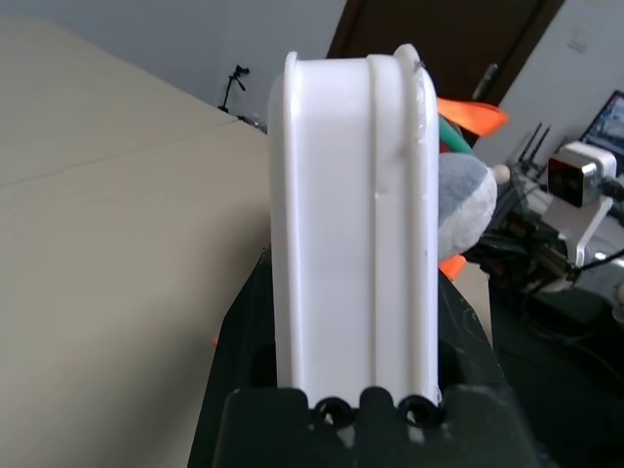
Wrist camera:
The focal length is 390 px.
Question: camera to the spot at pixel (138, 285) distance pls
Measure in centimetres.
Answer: roughly 37.1 centimetres

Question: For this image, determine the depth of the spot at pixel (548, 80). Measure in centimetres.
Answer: roughly 204.6 centimetres

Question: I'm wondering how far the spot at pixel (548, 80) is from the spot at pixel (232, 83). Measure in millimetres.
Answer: roughly 1882 millimetres

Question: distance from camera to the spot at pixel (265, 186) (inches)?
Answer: roughly 25.7 inches

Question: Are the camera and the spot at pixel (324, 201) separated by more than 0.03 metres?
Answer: yes

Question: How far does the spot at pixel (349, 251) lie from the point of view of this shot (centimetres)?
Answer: roughly 7.4 centimetres

